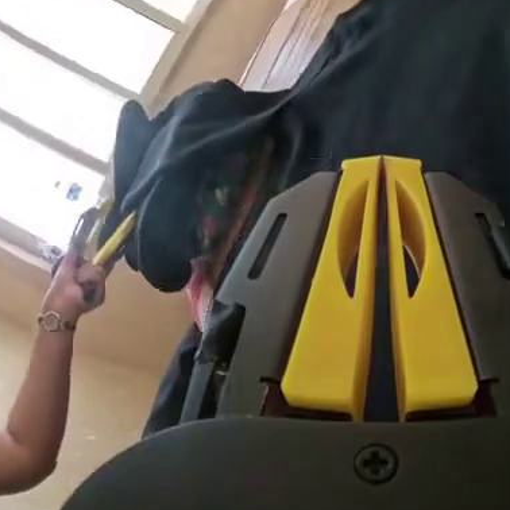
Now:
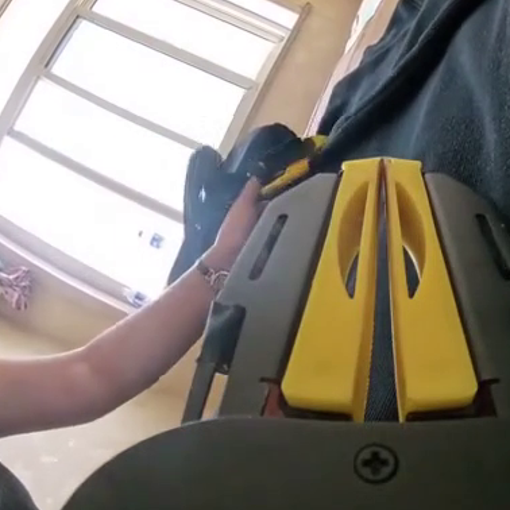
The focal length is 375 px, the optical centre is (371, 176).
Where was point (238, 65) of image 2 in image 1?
[168, 5]
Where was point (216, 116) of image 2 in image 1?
[141, 58]
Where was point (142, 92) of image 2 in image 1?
[65, 28]
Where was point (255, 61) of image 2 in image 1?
[186, 2]
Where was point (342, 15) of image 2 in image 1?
out of view
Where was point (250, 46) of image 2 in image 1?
out of view
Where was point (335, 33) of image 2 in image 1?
out of view
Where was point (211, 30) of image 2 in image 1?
out of view
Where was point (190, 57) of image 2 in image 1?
out of view
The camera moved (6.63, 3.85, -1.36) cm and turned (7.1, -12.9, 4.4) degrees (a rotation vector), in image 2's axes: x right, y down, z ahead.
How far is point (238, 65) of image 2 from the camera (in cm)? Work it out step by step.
Match in image 1: (168, 5)
Lens distortion: too large to triangulate
Depth by eye: about 230.6 cm
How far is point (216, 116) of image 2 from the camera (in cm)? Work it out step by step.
Match in image 1: (141, 58)
Lens distortion: too large to triangulate
Depth by eye: about 223.4 cm
